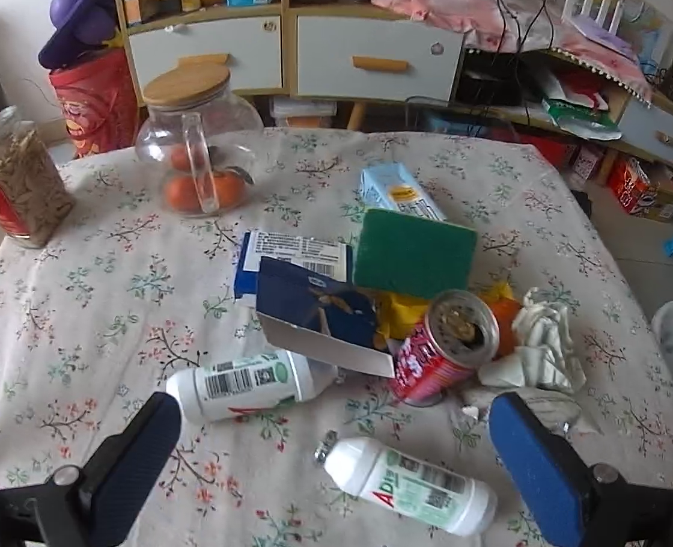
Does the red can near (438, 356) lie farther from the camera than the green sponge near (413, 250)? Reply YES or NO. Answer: NO
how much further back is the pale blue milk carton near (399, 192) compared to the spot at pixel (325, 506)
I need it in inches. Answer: 5.5 inches
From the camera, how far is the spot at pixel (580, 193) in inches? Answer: 29.1 inches
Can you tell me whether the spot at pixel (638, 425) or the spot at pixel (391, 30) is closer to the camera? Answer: the spot at pixel (638, 425)
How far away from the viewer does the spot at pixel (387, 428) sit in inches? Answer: 9.4 inches
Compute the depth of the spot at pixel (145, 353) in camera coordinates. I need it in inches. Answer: 10.1 inches
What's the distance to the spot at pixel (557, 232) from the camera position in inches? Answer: 14.7 inches
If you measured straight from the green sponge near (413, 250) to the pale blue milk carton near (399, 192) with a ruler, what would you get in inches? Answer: 3.9 inches
